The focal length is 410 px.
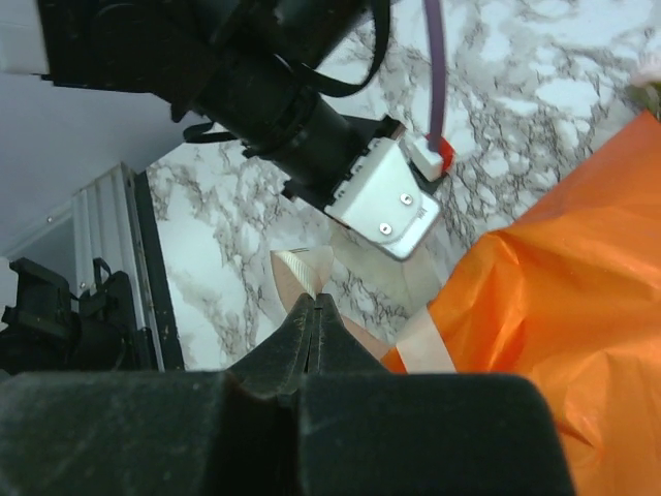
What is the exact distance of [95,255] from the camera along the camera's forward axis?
0.528 m

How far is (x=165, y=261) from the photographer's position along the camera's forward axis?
1.570 ft

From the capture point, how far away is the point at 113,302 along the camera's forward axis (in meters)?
0.469

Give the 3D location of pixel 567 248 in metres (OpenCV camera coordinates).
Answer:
(0.136, -0.001, 0.233)

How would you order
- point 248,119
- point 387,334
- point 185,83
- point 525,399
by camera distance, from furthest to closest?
point 387,334, point 248,119, point 185,83, point 525,399

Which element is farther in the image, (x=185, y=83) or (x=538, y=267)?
(x=538, y=267)

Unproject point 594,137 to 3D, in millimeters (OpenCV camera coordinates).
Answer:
(229, -98, 351)

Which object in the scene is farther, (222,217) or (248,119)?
(222,217)

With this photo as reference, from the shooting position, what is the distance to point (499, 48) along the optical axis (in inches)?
16.98

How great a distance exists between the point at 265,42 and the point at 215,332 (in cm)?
28.4

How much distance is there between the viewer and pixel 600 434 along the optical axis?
19.3 centimetres

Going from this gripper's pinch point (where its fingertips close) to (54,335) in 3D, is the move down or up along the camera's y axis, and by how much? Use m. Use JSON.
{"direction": "down", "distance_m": 0.053}

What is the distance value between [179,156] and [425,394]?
0.584 meters

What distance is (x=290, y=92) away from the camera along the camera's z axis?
0.244 m

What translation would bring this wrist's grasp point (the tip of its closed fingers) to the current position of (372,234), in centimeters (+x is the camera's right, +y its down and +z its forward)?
(2.7, -2.8, 7.4)

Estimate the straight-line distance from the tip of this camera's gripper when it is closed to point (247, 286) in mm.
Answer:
283

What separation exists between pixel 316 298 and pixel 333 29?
0.159m

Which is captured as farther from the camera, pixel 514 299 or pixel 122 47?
pixel 514 299

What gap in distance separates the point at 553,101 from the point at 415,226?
0.856 ft

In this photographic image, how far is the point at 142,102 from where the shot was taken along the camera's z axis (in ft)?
1.771

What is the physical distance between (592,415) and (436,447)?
0.218 m

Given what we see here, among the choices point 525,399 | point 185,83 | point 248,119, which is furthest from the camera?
point 248,119

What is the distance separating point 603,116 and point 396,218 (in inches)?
10.48

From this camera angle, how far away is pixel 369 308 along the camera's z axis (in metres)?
0.361

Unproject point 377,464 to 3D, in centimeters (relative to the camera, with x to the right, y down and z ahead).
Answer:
(0.3, 1.6, 2.9)

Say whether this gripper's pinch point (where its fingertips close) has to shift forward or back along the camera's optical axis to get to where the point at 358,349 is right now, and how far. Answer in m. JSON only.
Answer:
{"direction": "back", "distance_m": 0.057}

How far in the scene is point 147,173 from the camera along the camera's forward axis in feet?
1.858
